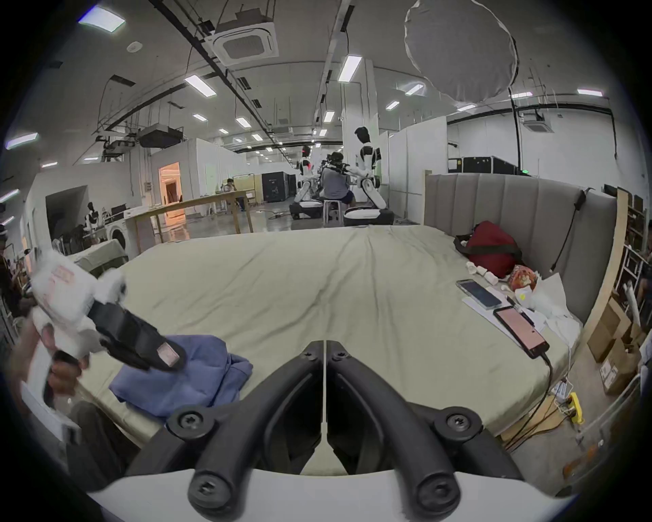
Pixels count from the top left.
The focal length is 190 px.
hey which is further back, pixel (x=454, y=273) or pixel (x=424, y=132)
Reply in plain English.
Farther: pixel (x=424, y=132)

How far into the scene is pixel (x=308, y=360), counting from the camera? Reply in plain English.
0.087 metres from the camera.

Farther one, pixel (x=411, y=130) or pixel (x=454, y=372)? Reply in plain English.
Pixel (x=411, y=130) is the farther one.

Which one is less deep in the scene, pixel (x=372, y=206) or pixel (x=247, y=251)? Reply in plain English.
Closer: pixel (x=247, y=251)

